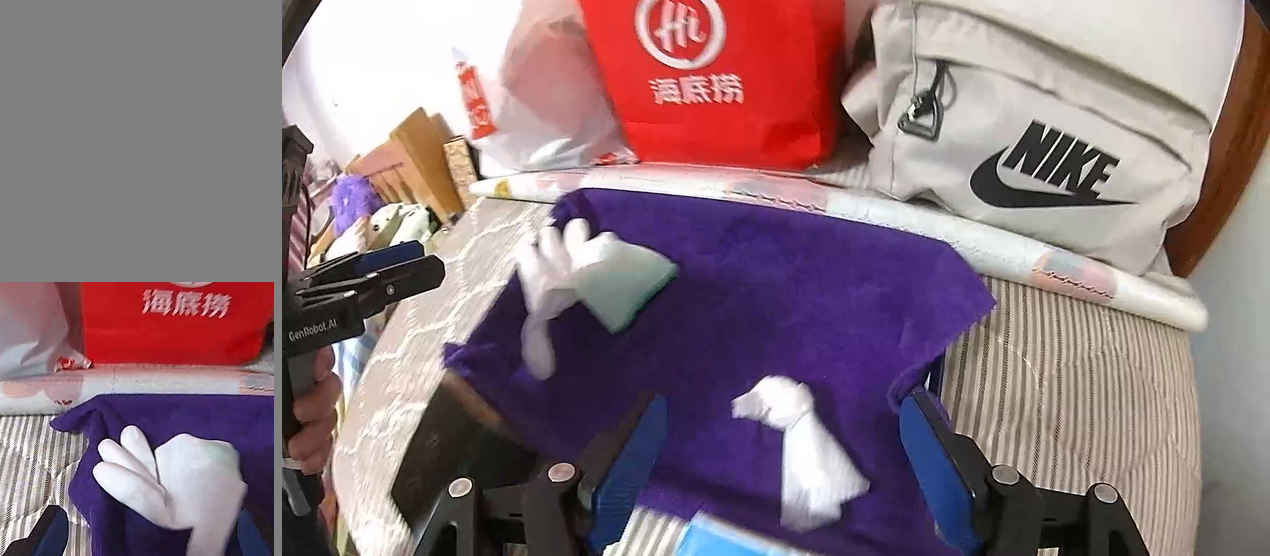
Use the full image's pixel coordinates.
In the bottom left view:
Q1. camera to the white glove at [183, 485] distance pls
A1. Depth: 23.5 centimetres.

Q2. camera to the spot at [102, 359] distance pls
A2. Depth: 37.4 centimetres.

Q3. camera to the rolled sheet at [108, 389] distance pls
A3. Depth: 30.0 centimetres.

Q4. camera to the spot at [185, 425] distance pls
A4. Depth: 29.9 centimetres.

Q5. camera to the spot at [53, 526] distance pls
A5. Depth: 9.9 centimetres.

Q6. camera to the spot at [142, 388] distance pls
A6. Depth: 30.4 centimetres.

